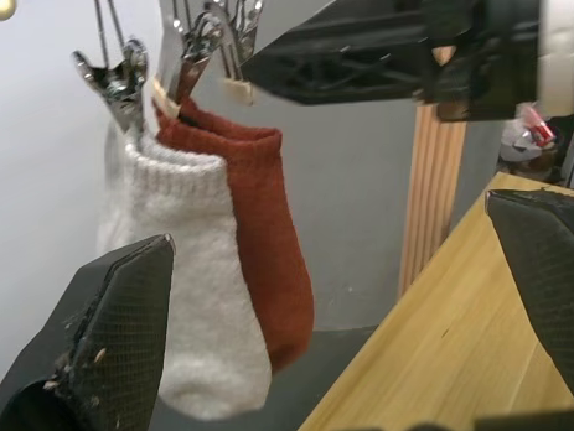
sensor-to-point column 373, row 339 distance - 352 mm
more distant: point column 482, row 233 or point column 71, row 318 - point column 482, row 233
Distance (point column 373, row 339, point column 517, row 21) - 252 mm
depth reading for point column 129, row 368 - 79 mm
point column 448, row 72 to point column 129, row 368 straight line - 138 mm
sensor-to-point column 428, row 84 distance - 167 mm
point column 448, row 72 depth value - 164 mm
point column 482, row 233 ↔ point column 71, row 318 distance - 438 mm
